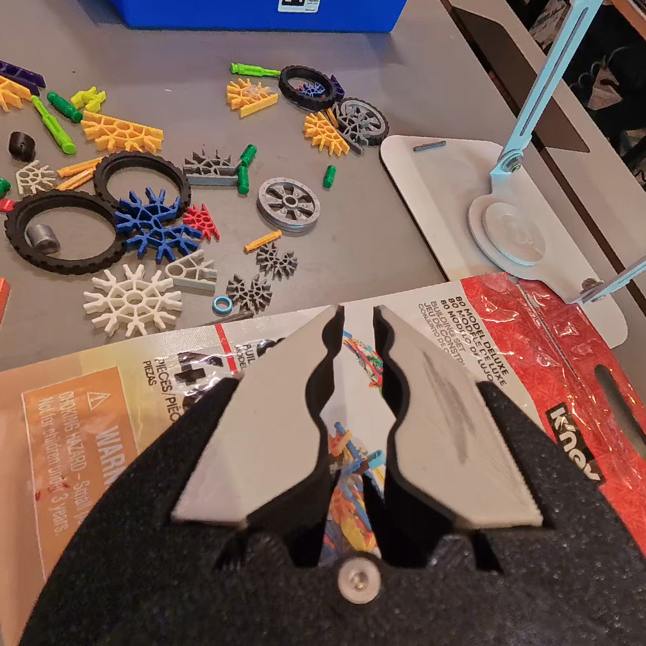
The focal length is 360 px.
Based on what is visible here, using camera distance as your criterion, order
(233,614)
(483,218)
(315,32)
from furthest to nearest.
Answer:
(315,32)
(483,218)
(233,614)

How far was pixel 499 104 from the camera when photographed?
40.9 centimetres

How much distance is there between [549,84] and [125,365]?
12.59 inches

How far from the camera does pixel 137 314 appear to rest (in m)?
0.175

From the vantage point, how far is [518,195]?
321mm

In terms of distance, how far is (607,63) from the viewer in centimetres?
139.6

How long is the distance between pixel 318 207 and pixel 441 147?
0.521 feet

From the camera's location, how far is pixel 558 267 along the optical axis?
28.8 cm

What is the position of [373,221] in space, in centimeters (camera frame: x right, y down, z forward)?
(3.7, -7.0, 25.7)

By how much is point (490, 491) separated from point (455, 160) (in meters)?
0.322

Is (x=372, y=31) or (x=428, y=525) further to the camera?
(x=372, y=31)

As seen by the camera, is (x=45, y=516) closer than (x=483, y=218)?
Yes

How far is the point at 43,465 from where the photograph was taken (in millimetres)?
131

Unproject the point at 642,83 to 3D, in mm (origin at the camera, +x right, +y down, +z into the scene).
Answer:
(1200, -894, 1300)

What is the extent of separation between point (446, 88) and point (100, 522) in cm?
45.7

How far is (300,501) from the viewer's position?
0.066 meters

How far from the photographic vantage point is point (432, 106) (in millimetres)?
358

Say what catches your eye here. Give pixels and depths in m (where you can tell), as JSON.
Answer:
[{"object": "printed toy-set bag", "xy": [538, 361], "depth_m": 0.224}, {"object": "white snowflake connector", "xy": [132, 299], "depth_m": 0.180}, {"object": "small blue ring", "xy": [222, 305]}, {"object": "blue snowflake connector", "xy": [154, 226], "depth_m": 0.191}, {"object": "grey wheel", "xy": [288, 204], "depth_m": 0.231}]
